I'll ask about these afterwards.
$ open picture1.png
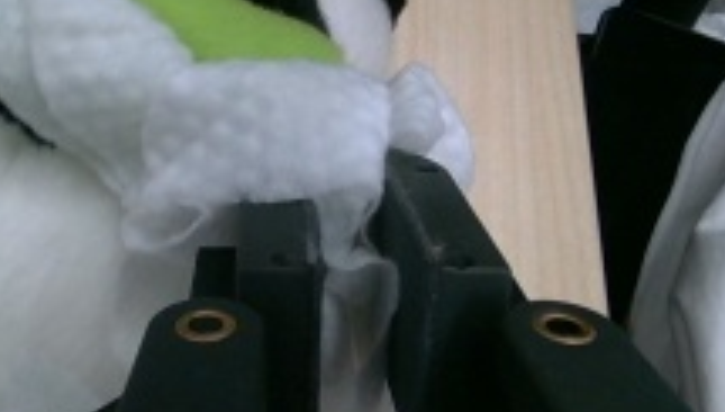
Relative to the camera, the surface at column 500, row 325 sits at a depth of 75mm.
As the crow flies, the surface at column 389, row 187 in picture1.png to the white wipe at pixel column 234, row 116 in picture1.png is 22mm.
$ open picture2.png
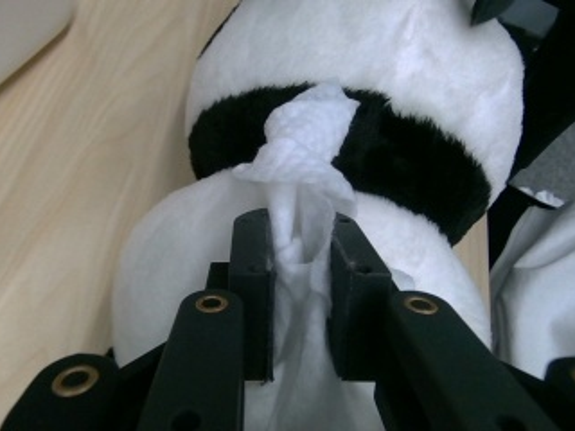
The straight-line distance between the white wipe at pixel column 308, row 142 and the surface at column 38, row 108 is 212mm.
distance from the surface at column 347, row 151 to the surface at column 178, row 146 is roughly 152mm
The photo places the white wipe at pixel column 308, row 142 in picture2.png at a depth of 105mm.
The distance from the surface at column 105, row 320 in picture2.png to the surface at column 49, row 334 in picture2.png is 27mm.
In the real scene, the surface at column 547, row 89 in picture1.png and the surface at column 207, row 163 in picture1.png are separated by 173mm, point to point.
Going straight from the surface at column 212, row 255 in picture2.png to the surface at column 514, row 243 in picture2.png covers 359mm.
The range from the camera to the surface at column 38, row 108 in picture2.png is 233mm.
